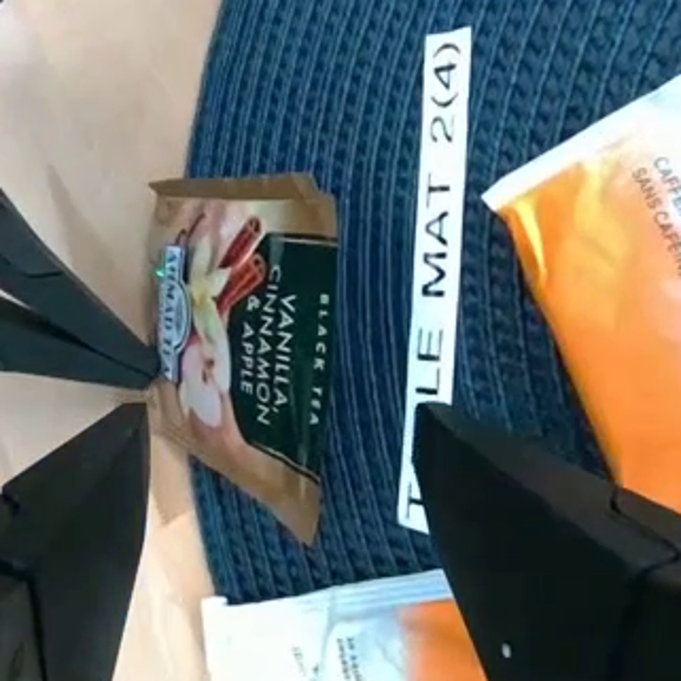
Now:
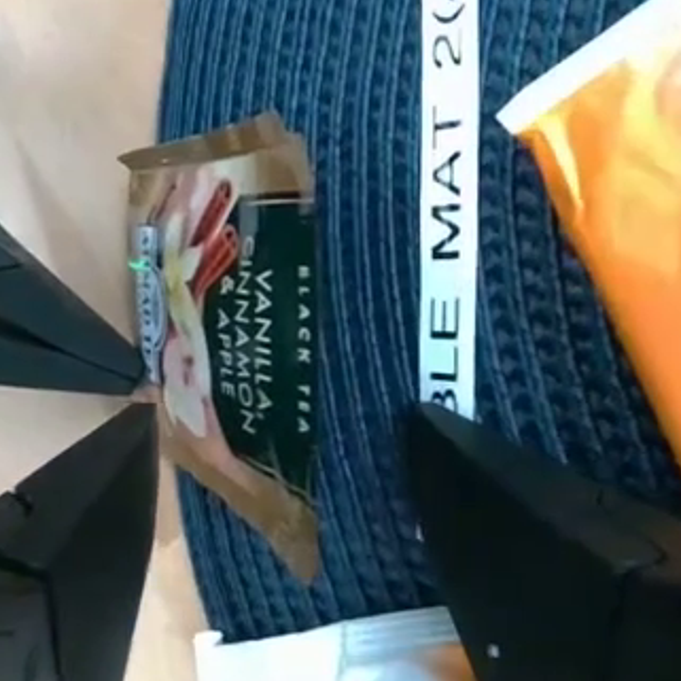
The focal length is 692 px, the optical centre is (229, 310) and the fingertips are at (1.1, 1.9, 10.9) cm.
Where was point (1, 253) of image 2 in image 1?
[45, 262]
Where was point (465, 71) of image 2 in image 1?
[455, 147]
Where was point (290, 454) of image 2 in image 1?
[301, 441]
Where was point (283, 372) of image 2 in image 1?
[300, 376]
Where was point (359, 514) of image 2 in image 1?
[352, 500]
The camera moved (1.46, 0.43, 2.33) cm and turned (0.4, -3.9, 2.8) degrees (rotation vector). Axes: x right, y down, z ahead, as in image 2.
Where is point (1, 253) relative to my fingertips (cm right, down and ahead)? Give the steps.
In image 1: (45, 262)
Lens distortion: small
Without the rotation = (45, 262) rotated by (-0.4, 3.9, -2.8) degrees = (93, 275)
Shift in x = 93 - 1 = 92 px
Pixels from centre = 93 - 229 = -136 px
Depth = (focal length * move right - pixels from centre * move ahead) / shift = (692 * 1.46 - (-136) * 2.33) / 92 = (1010.32 - (-316.88)) / 92 = 1327.2 / 92 = 14.4 cm
Right of the camera = (x - centre x) * depth / focal length = (1 - 229) * 14.4 / 692 = -4.7 cm
Down from the camera = (y - centre y) * depth / focal length = (253 - 310) * 14.4 / 692 = -1.2 cm
Offset = (right, down, depth) - fingertips = (-4.7, -1.2, 14.4) - (1.1, 1.9, 10.9) = (-5.8, -3.1, 3.5) cm
If I closed now, would that point be between the fingertips? no
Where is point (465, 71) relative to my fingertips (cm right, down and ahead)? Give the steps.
In image 1: (455, 147)
Lens distortion: small
Without the rotation = (455, 147) rotated by (-0.4, 3.9, -2.8) degrees = (500, 136)
Shift in y = 136 - 71 = 65 px
Pixels from centre = 136 - 310 = -174 px
Depth = (focal length * move down - pixels from centre * move ahead) / shift = (692 * 0.43 - (-174) * 2.33) / 65 = (297.56 - (-405.42)) / 65 = 702.98 / 65 = 10.8 cm
Right of the camera = (x - centre x) * depth / focal length = (465 - 229) * 10.8 / 692 = 3.7 cm
Down from the camera = (y - centre y) * depth / focal length = (71 - 310) * 10.8 / 692 = -3.7 cm
Offset = (right, down, depth) - fingertips = (3.7, -3.7, 10.8) - (1.1, 1.9, 10.9) = (2.6, -5.6, -0.1) cm
If I closed now, would that point be between the fingertips? no
